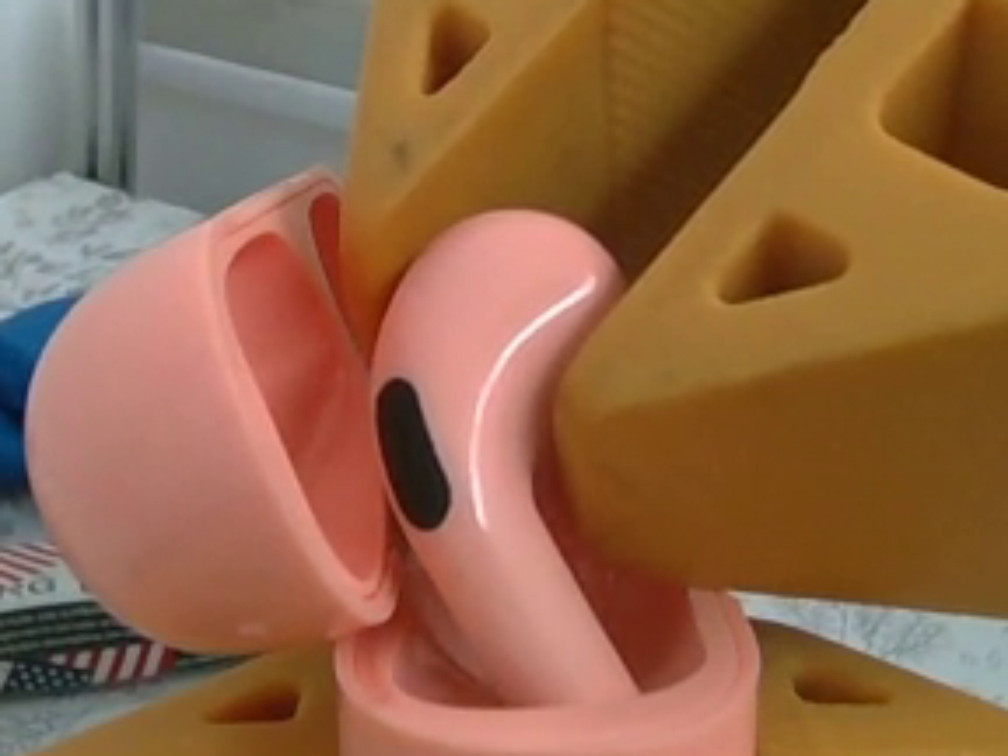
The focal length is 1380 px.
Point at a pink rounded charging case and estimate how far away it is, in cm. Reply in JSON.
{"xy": [201, 435], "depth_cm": 6.3}
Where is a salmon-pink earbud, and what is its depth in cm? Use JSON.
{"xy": [498, 306], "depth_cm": 7.4}
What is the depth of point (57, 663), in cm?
45.9
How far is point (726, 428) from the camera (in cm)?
6.8
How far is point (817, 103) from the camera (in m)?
0.07
